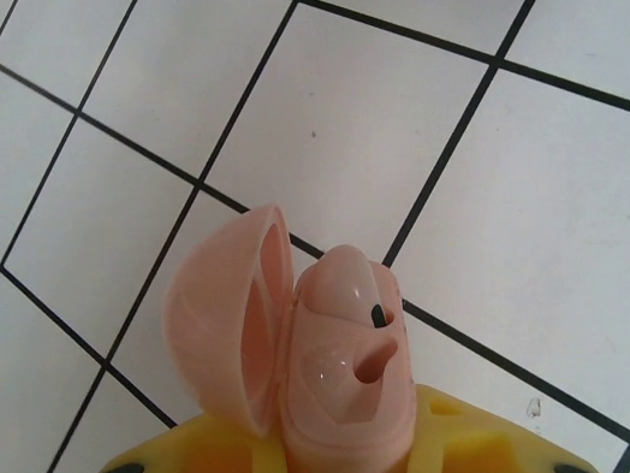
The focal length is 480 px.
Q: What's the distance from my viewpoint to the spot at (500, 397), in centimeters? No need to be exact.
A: 16
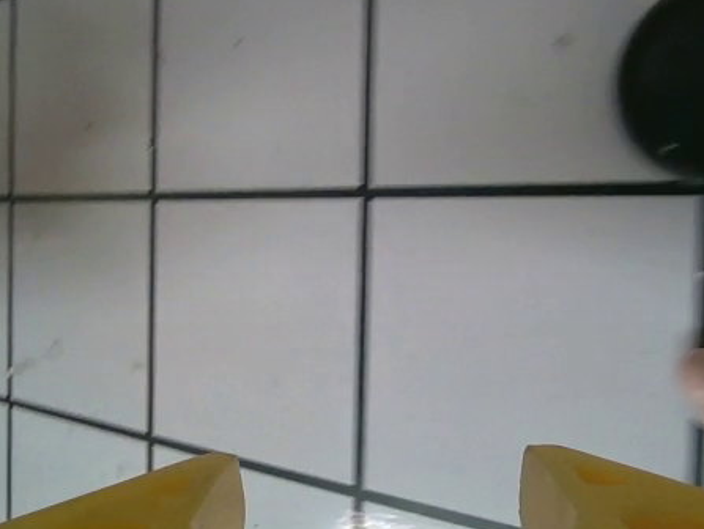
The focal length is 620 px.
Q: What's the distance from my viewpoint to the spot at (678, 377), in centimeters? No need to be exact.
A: 16
